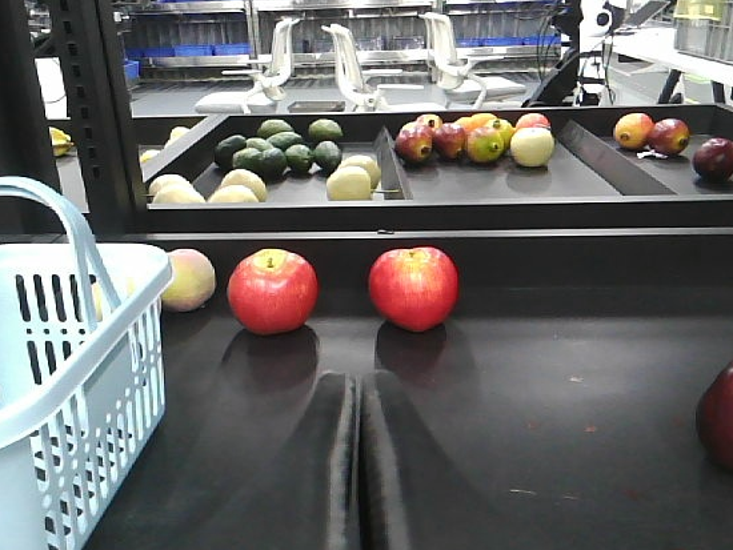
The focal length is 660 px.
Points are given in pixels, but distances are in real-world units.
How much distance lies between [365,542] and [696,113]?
1.67 metres

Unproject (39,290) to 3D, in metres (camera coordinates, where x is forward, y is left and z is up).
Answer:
(0.614, 0.304, -0.015)

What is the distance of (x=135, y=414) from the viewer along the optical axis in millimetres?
518

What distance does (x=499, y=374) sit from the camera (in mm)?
651

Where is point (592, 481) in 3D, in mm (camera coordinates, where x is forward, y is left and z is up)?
(510, -171, -157)

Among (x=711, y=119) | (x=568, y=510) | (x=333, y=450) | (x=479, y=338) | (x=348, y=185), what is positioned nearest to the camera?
(x=333, y=450)

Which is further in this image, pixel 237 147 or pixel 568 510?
pixel 237 147

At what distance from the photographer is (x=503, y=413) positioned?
59.3 centimetres

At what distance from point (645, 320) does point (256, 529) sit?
75.3 cm

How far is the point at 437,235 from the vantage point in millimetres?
815

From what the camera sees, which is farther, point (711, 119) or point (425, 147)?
point (711, 119)

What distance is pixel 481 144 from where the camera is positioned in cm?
134.8

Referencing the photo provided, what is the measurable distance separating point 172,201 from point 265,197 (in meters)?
0.18

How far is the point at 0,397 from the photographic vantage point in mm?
601

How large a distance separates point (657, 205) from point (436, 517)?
36.18 inches

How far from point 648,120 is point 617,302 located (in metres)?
0.78

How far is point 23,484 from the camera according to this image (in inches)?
14.75

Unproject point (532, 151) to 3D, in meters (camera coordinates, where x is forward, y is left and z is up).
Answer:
(1.314, -0.329, 0.247)

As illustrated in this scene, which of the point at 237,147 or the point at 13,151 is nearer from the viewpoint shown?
the point at 13,151

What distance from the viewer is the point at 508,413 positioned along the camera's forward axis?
1.946ft

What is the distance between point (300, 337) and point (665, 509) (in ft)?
1.29

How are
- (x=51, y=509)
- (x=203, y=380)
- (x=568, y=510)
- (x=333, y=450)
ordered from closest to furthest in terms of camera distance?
(x=333, y=450) → (x=51, y=509) → (x=568, y=510) → (x=203, y=380)

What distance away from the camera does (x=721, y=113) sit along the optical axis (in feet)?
4.91
